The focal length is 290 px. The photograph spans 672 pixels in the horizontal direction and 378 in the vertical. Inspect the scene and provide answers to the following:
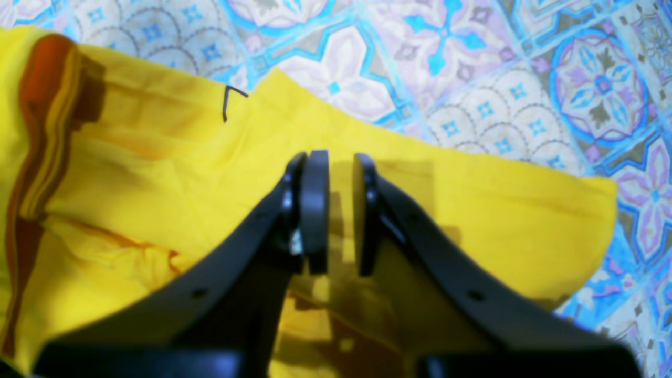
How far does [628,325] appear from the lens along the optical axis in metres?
0.195

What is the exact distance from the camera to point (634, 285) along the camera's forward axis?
0.198 m

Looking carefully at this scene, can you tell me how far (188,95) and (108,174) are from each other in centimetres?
5.8

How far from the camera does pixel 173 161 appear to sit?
154 mm

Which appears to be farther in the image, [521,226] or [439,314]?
[521,226]

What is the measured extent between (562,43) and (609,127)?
0.071 m

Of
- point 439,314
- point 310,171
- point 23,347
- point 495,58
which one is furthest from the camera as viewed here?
point 495,58

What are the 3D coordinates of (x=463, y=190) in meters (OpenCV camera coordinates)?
(0.071, 0.001, 0.161)

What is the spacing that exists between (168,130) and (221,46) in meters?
0.070

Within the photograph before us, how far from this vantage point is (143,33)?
18.6 centimetres

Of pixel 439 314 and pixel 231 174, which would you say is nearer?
pixel 439 314

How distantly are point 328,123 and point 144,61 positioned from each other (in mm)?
107

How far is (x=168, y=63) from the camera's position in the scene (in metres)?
0.185

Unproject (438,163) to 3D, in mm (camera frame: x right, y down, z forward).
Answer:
(58, -15, 163)

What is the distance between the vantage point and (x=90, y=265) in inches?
5.64

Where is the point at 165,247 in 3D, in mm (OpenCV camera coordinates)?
(-84, 29, 142)

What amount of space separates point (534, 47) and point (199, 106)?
234mm

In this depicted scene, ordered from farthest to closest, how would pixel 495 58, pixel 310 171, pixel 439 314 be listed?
pixel 495 58 > pixel 310 171 > pixel 439 314

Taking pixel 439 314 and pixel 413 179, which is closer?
pixel 439 314

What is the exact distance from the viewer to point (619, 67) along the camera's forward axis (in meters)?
0.215

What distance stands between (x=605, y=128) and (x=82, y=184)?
1.095 feet

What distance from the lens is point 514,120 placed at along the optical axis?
201mm

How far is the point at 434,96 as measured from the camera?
0.197 metres
